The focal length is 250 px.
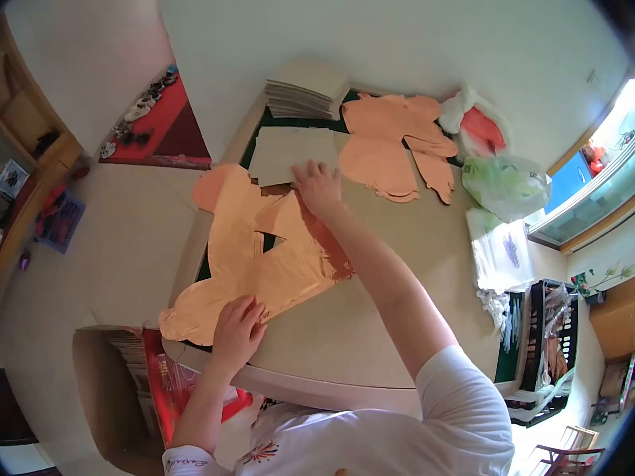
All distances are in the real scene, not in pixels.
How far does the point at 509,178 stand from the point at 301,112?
1.988 ft

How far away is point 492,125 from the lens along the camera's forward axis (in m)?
0.629

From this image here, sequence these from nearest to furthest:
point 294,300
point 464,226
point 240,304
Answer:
point 240,304 < point 294,300 < point 464,226

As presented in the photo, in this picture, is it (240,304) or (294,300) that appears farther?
(294,300)

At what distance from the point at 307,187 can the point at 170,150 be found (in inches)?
58.93

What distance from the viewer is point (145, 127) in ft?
5.141

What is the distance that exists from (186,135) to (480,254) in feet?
6.186

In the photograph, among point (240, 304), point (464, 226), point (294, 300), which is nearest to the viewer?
point (240, 304)

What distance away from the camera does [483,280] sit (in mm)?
480

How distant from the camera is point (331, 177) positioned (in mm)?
503

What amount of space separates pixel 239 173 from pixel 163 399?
564mm

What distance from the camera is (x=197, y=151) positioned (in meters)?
1.453

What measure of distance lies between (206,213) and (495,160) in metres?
0.742

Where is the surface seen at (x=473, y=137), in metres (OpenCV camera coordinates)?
(0.536, -0.335, 0.651)

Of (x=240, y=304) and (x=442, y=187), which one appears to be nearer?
(x=240, y=304)

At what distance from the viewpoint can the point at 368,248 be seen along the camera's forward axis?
352mm

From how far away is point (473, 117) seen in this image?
647 millimetres

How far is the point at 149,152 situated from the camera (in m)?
1.427

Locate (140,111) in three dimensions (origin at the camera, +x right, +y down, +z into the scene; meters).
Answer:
(-1.615, -1.182, 1.594)

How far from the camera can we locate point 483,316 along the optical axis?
47.2 cm

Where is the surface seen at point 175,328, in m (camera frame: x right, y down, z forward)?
(-0.266, 0.174, 0.385)

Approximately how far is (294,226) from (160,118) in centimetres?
202.6
